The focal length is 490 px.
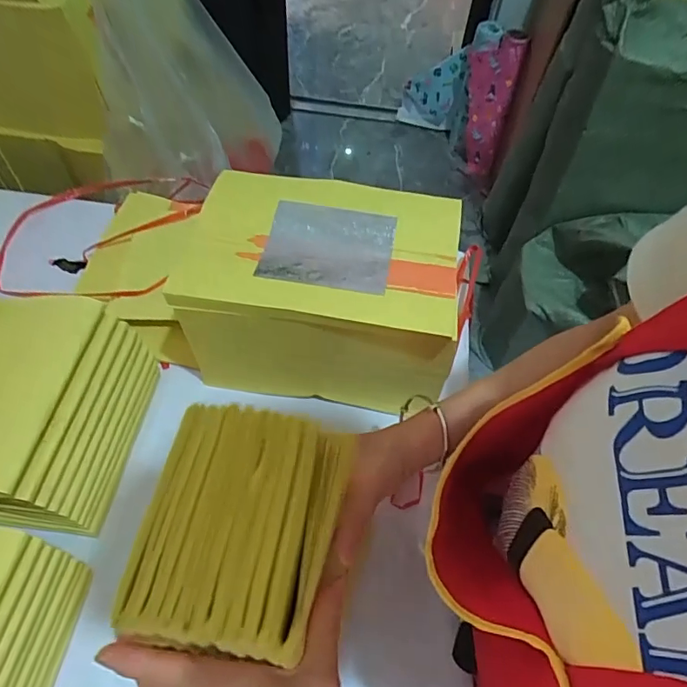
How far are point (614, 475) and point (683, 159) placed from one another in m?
1.40

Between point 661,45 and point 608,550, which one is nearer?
point 608,550

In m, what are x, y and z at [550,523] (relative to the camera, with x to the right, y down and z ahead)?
(0.086, 0.075, 0.204)

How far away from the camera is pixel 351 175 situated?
2.24m

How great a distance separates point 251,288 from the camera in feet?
1.26

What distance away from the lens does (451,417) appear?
1.185 ft

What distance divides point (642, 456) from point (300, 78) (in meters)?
2.70

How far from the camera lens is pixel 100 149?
2.099 feet

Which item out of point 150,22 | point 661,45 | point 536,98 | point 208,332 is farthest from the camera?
point 536,98

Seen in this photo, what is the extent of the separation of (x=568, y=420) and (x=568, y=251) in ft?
4.46

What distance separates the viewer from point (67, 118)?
608 millimetres

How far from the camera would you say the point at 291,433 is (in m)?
0.27

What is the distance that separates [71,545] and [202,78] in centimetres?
65.3

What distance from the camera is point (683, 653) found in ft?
0.49

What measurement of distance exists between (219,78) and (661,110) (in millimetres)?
1029

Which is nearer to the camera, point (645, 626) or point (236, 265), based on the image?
point (645, 626)

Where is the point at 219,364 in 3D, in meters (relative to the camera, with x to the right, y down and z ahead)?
(-0.114, 0.020, 0.452)

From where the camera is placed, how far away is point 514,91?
77.59 inches

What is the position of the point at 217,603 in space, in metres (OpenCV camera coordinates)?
(-0.056, 0.115, 0.218)

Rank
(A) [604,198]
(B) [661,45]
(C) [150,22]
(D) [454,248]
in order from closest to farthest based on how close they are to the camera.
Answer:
(D) [454,248], (C) [150,22], (B) [661,45], (A) [604,198]

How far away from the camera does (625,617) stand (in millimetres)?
164

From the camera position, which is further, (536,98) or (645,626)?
(536,98)
